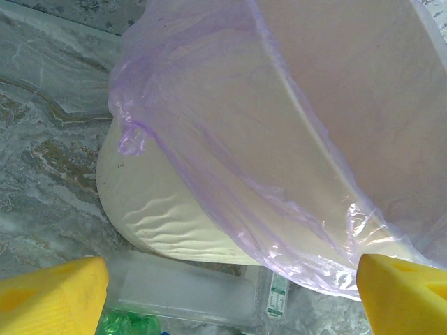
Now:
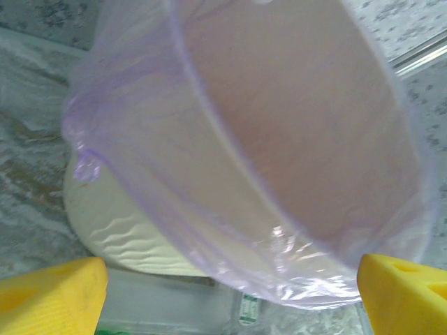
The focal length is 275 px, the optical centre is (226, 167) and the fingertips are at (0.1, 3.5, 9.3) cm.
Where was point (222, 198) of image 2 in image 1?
[290, 171]
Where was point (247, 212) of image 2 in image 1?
[317, 187]
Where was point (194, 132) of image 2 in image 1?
[263, 95]
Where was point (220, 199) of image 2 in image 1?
[287, 171]
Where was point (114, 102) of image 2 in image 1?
[171, 65]
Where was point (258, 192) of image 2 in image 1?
[332, 164]
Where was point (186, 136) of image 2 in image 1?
[253, 99]
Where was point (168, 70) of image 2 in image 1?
[237, 25]
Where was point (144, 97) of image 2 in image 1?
[207, 57]
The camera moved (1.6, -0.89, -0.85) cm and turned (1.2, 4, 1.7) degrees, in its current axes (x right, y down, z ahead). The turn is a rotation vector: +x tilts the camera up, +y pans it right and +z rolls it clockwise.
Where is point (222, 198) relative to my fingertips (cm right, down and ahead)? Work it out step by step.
In image 1: (290, 171)
Lens distortion: small
With the camera's turn undone = (290, 171) rotated by (-1.2, -4, -1.7) degrees = (270, 175)
Disparity in x = 270 - 222 = 48 px
Pixels from centre = 270 - 226 = 44 px
Depth = (focal length × move right - pixels from centre × move ahead) / disparity = (275 × 1.6 - 44 × (-0.85)) / 48 = (440 - (-37.4)) / 48 = 477.4 / 48 = 9.9 cm
Right of the camera = (x - centre x) × depth / focal length = (222 - 226) × 9.9 / 275 = -0.1 cm
Down from the camera = (y - centre y) × depth / focal length = (198 - 167) × 9.9 / 275 = 1.1 cm
Offset = (right, down, depth) - fingertips = (-0.1, 1.1, 9.9) - (0.1, 3.5, 9.3) = (-0.2, -2.4, 0.6) cm
Is that point where the fingertips would close? no
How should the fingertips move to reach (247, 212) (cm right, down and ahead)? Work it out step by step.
In image 1: (317, 187)
Lens distortion: small
With the camera's turn undone = (317, 187) rotated by (-1.2, -4, -1.7) degrees = (297, 190)
Disparity in x = 297 - 247 = 50 px
Pixels from centre = 297 - 226 = 71 px
Depth = (focal length × move right - pixels from centre × move ahead) / disparity = (275 × 1.6 - 71 × (-0.85)) / 50 = (440 - (-60.35)) / 50 = 500.35 / 50 = 10.0 cm
Right of the camera = (x - centre x) × depth / focal length = (247 - 226) × 10.0 / 275 = 0.8 cm
Down from the camera = (y - centre y) × depth / focal length = (212 - 167) × 10.0 / 275 = 1.6 cm
Offset = (right, down, depth) - fingertips = (0.8, 1.6, 10.0) - (0.1, 3.5, 9.3) = (0.7, -1.9, 0.7) cm
Is that point where the fingertips would close? maybe
